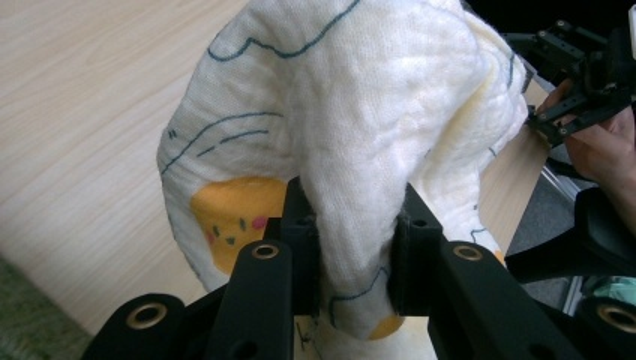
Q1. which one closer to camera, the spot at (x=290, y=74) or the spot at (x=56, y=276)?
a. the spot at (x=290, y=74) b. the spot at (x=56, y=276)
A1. a

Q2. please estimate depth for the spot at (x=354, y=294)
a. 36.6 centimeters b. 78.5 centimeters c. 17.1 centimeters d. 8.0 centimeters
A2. d

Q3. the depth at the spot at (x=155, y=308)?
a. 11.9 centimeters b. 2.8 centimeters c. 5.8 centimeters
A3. c

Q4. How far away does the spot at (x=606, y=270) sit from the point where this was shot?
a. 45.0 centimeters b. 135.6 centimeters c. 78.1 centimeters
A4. a

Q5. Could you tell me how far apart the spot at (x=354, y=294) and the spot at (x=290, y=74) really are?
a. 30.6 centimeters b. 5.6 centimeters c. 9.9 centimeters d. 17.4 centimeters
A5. b

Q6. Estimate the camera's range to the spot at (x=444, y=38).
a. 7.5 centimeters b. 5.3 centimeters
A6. a

